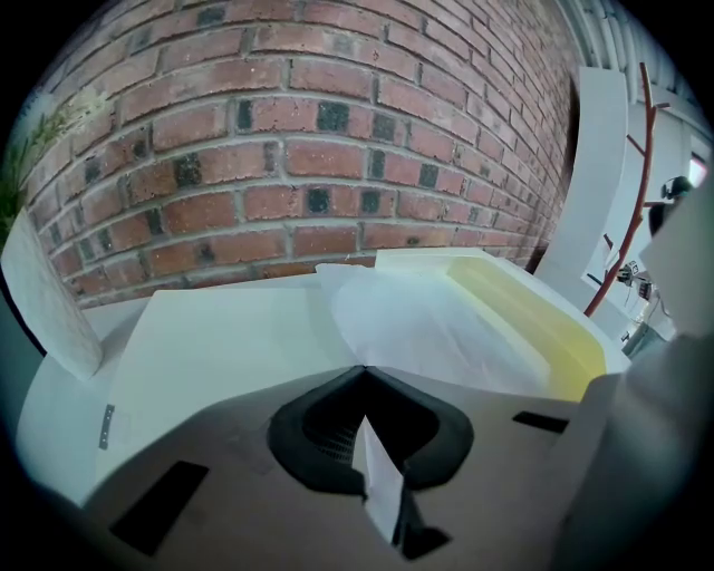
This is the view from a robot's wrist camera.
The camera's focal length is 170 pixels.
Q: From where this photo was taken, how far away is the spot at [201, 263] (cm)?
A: 19.9 cm
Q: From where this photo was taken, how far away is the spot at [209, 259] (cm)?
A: 20.2 cm
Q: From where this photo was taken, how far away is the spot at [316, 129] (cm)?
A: 16.8 cm
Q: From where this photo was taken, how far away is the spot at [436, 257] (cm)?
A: 24.1 cm
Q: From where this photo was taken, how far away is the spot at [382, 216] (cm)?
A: 27.5 cm
